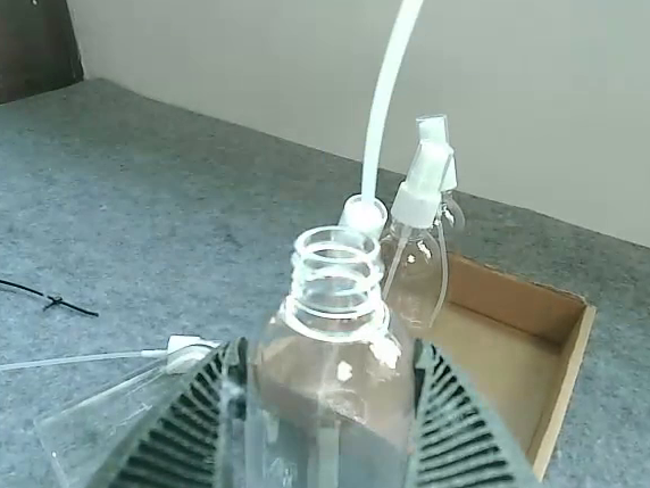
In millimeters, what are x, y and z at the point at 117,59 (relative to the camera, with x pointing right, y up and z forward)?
(-270, 240, 689)

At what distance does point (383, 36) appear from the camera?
480mm

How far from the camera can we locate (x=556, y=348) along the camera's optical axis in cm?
33.4

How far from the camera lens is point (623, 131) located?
40.6 cm

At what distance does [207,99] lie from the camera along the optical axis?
637mm

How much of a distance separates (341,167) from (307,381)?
1.470 feet

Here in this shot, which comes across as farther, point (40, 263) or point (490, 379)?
point (40, 263)

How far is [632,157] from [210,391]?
0.425m

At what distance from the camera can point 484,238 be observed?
0.441m

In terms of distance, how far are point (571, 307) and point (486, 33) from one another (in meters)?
0.243

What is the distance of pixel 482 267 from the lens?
1.137 feet

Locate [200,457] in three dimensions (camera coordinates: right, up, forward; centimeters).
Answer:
(-2.1, -3.7, 8.8)

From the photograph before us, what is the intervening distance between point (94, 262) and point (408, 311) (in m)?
0.251

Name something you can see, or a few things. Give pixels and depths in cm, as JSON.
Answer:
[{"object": "bottle", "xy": [334, 324], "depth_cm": 10.9}, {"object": "cardboard box", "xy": [505, 358], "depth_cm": 32.8}]

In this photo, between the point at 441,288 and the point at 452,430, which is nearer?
the point at 452,430

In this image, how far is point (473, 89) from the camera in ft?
1.497

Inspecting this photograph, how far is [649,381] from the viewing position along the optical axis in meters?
0.316

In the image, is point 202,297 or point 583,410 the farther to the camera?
point 202,297
